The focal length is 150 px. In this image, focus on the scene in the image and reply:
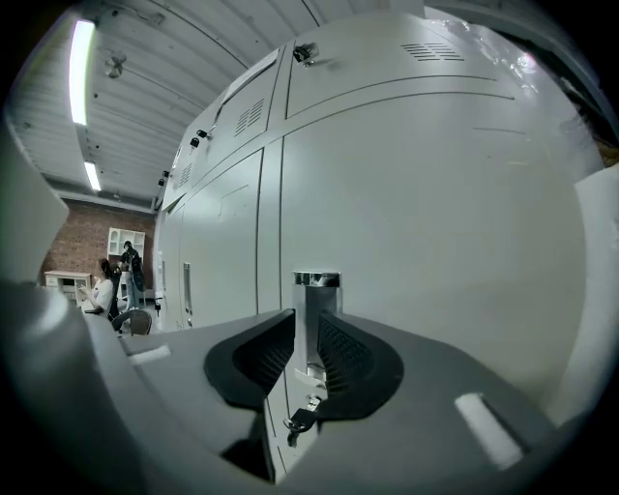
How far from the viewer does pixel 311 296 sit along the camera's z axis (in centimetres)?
11.6

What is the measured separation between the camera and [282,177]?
0.136m

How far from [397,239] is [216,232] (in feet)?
0.720

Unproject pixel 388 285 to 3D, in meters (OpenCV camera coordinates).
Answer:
(0.050, 0.026, 0.085)

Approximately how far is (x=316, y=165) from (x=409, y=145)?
0.075 metres

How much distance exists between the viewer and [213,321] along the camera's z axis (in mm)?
185

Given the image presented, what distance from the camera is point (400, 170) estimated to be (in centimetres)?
8.5

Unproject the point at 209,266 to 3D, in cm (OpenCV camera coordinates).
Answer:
(-15.2, 3.3, 19.5)

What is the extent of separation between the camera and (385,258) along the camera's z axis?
8.7 centimetres

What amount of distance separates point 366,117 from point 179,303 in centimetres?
48.0

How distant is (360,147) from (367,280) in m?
0.101

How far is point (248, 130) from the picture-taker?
186 mm

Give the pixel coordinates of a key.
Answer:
(299, 421)

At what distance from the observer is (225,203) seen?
0.185 m

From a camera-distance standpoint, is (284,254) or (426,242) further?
(284,254)

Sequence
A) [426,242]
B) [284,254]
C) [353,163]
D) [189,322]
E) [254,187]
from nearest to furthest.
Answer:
1. [426,242]
2. [353,163]
3. [284,254]
4. [254,187]
5. [189,322]

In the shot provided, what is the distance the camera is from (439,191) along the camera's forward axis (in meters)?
0.072

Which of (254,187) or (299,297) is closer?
(299,297)
